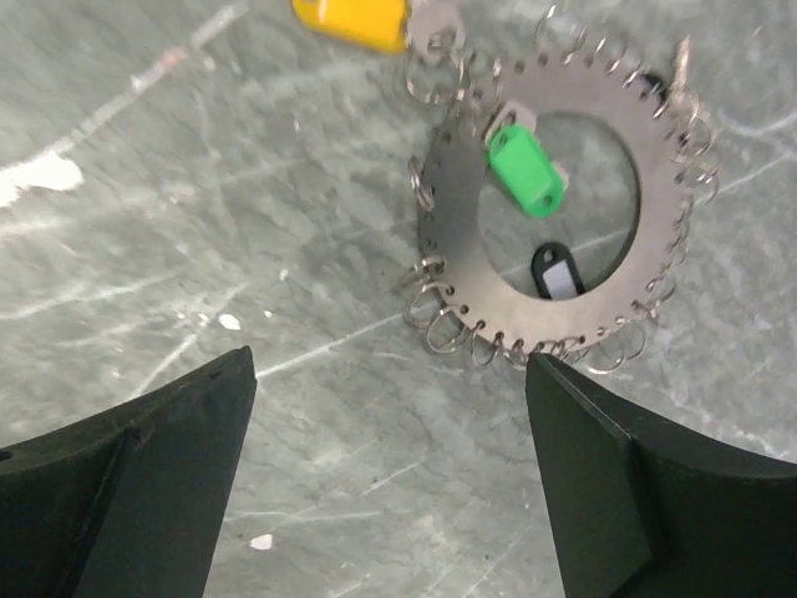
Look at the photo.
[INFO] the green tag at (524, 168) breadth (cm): 2
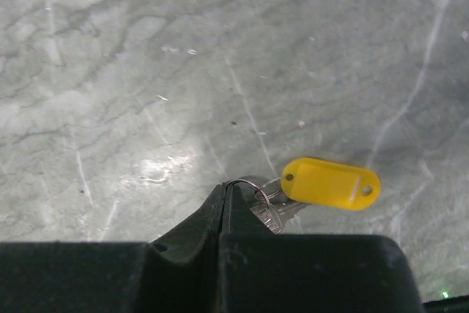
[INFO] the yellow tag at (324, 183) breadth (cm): 2
